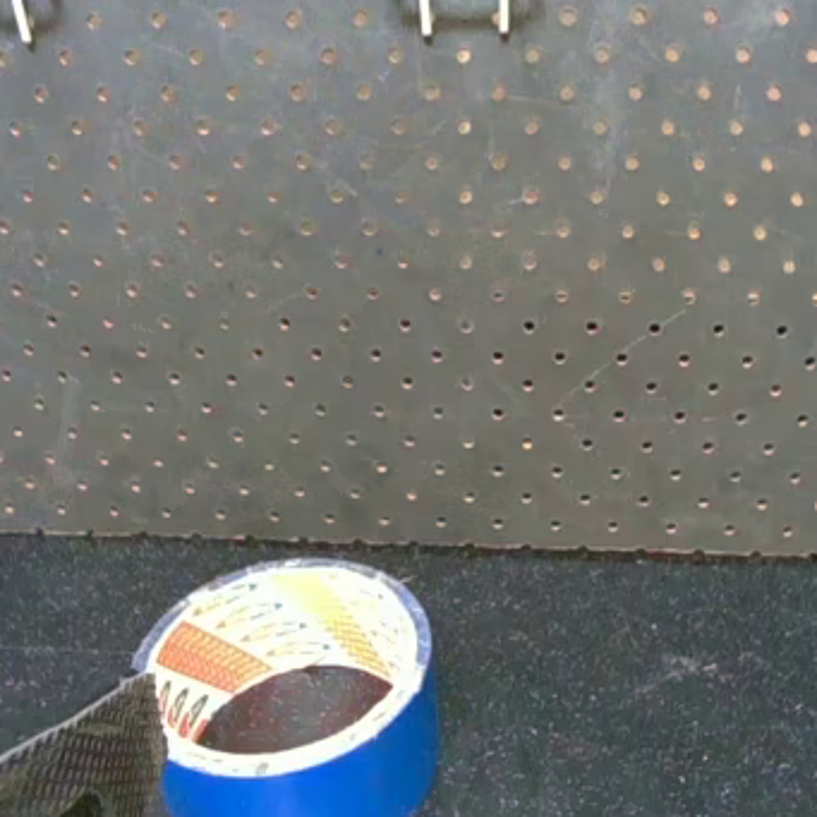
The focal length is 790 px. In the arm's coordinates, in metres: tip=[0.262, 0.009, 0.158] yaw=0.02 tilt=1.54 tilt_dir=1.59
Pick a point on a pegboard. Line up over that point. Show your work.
Pegboard: pixel (729, 276)
Spot straight below the gripper: below the picture
Gap right in the picture ≈ 0.082 m
Gap up in the picture ≈ 0.224 m
Picture right, in the arm's axes = (cos(yaw), sin(yaw)) = (cos(0.02), sin(0.02)) = (1.000, 0.020)
Picture up, in the arm's axes = (-sin(yaw), cos(yaw)) = (-0.020, 1.000)
Move = gap right × picture right + gap up × picture up = 0.082 × (1.000, 0.020) + 0.224 × (-0.020, 1.000) = (0.078, 0.226) m
New position = tip + move = (0.262, 0.009) + (0.078, 0.226) = (0.340, 0.235) m
Length of the move = √(0.078² + 0.226²) = 0.239 m
Lined up before moving (within 0.02 m)? 0.239 ≥ 0.02, so no
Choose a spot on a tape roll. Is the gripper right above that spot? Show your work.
Tape roll: pixel (286, 657)
Spot straight below the gripper: below the picture
Gap right in the picture ≈ -0.086 m
Gap up in the picture ≈ 0.141 m
Picture right, in the arm's axes = (cos(yaw), sin(yaw)) = (cos(0.02), sin(0.02)) = (1.000, 0.020)
Picture up, in the arm's axes = (-sin(yaw), cos(yaw)) = (-0.020, 1.000)
Move = gap right × picture right + gap up × picture up = -0.086 × (1.000, 0.020) + 0.141 × (-0.020, 1.000) = (-0.089, 0.139) m
New position = tip + move = (0.262, 0.009) + (-0.089, 0.139) = (0.173, 0.148) m
Length of the move = √((-0.089)² + 0.139²) = 0.165 m
Lined up (within 0.02 m)? 0.165 ≥ 0.02, so no
